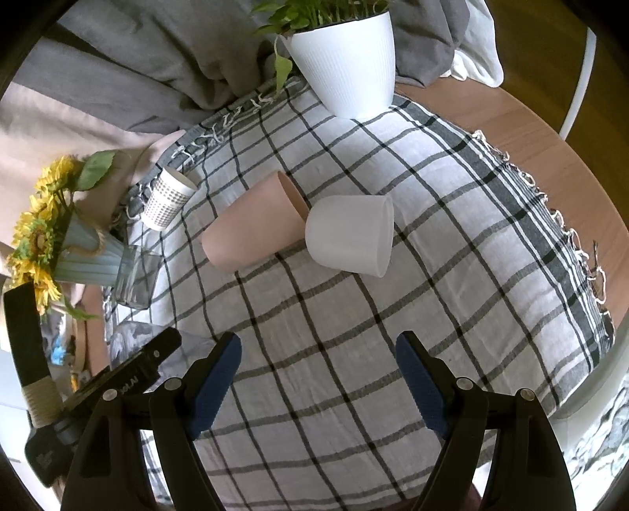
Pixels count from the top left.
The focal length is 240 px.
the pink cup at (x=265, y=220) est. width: 2.6 inches
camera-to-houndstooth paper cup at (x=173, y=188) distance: 12.2 inches
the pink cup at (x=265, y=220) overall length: 4.6 inches
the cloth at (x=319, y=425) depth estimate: 7.7 inches
